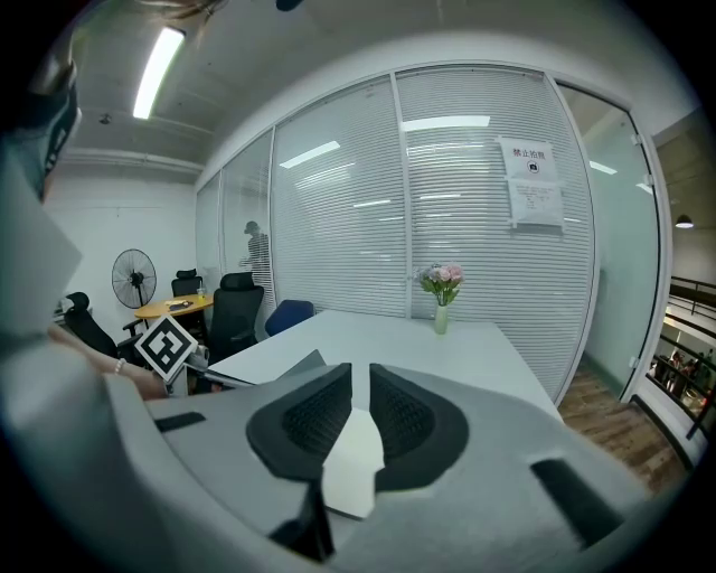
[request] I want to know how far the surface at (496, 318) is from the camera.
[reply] Looks like 72.8 centimeters.
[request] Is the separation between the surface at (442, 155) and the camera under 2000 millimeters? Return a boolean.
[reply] true
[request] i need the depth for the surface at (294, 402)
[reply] I'd say 6.2 centimeters.
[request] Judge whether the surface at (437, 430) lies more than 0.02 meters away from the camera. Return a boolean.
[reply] true
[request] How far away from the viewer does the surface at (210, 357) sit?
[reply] Depth: 107.6 centimeters.
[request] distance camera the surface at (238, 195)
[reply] I'd say 146.1 centimeters.
